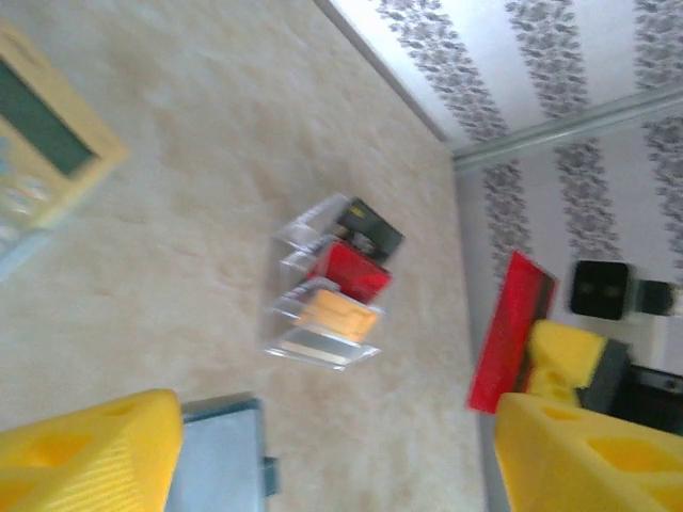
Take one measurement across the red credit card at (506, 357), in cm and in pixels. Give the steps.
Physical span: about 8.3 cm
Endpoints: (489, 412), (535, 265)
Apparent span = sqrt((535 - 489)^2 + (412 - 265)^2) = 154 px
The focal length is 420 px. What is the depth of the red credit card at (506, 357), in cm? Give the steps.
Depth = focal length * physical span / apparent span = 420 * 8.3 / 154 = 22.6 cm
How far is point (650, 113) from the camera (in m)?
0.678
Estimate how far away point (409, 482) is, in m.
0.461
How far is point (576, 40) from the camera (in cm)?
56.7
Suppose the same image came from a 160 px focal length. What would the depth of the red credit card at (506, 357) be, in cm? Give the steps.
Depth = focal length * physical span / apparent span = 160 * 8.3 / 154 = 8.6 cm
